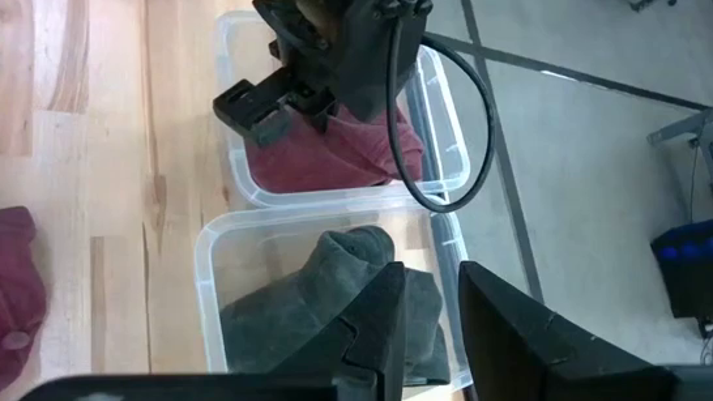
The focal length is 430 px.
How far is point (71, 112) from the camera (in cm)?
42.5
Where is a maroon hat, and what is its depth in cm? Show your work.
Location: (15, 290)
Edge pixels: (15, 208), (15, 379)
Size in pixels = 379 - 208 = 171 px
Real size ~ 14.1 cm
Distance from the camera = focal length * real size / size in pixels = 430 * 14.1 / 171 = 35.5 cm
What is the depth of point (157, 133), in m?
0.46
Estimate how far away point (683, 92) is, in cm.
327.1
